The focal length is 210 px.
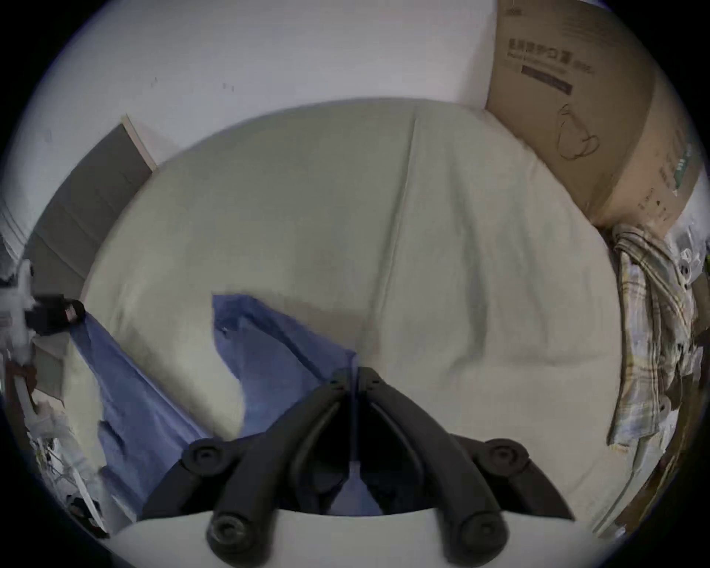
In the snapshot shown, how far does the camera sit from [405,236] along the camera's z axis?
0.212 meters

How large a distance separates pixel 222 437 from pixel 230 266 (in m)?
0.184

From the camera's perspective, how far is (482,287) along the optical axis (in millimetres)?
177

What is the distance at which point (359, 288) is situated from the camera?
0.190m

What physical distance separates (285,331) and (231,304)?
7.2 cm

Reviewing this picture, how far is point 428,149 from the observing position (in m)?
0.301

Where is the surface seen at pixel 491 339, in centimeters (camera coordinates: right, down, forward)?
(11.9, 4.8, 15.5)

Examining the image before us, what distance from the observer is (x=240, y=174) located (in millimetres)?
325

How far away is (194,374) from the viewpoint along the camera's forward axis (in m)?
0.162

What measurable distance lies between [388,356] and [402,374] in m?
0.019

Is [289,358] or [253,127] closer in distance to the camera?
[289,358]

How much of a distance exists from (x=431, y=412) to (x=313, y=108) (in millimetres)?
769

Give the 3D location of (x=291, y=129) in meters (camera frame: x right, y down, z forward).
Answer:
(-0.157, -0.382, 0.412)

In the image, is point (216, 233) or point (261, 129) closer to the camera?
point (216, 233)

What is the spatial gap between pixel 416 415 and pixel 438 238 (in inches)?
7.23

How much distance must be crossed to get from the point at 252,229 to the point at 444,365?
10.25 inches

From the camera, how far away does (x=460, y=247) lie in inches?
7.88

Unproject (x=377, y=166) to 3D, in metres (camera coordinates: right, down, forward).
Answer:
(0.033, -0.175, 0.281)

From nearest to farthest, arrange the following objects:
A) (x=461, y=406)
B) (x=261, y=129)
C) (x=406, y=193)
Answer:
1. (x=461, y=406)
2. (x=406, y=193)
3. (x=261, y=129)

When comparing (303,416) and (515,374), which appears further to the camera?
(515,374)

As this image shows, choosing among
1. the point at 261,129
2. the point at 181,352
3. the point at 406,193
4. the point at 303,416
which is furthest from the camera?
the point at 261,129

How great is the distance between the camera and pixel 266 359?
0.163 m

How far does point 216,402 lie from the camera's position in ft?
0.487
